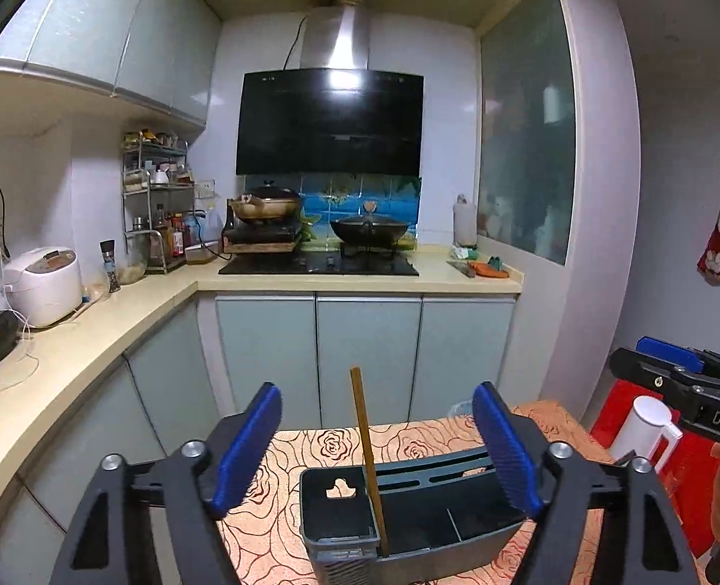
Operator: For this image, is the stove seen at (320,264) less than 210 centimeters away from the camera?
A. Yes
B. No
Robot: A. Yes
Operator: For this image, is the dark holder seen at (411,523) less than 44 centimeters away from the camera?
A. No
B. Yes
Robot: B. Yes
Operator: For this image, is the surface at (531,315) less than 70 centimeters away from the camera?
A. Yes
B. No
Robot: B. No
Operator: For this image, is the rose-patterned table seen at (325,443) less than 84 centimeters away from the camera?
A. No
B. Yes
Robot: B. Yes
